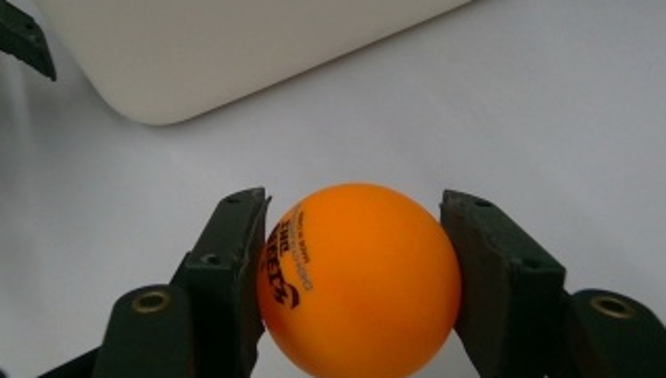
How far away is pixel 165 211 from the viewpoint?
0.20m

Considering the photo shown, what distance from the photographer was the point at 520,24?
24.9 centimetres

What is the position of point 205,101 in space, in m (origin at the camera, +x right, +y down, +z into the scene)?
(-0.060, -0.041, 0.211)

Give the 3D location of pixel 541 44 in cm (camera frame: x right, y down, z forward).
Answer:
(10.7, -7.4, 24.0)

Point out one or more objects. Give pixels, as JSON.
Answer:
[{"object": "orange ball", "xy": [358, 285]}]

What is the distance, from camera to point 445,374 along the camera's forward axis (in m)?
0.15

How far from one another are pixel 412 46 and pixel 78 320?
0.668ft

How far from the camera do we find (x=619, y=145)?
20.4cm

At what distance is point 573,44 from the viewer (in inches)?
9.38

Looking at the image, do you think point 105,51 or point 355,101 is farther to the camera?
point 355,101

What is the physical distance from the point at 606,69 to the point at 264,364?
209mm

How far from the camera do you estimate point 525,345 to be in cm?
7.3

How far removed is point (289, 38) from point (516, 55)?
0.386ft

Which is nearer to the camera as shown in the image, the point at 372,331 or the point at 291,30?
the point at 372,331

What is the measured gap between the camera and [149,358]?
0.182 ft

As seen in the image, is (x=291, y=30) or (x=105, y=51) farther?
(x=291, y=30)

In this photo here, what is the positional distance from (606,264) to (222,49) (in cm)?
17.5

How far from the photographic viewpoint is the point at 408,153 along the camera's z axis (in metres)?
0.21
